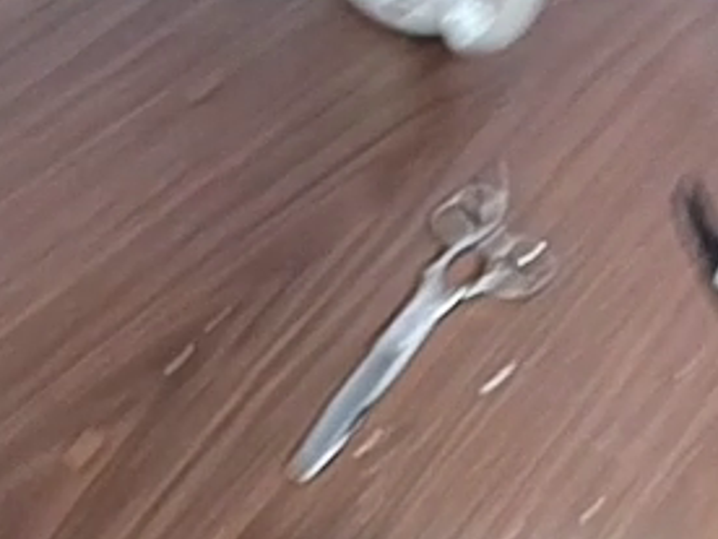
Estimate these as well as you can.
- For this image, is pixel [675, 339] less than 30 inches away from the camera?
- Yes
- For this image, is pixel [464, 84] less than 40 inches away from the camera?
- Yes
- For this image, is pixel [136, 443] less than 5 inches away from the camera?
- No
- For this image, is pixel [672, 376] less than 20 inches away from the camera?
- Yes
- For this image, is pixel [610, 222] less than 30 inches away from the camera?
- Yes
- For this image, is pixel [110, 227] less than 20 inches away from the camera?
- Yes
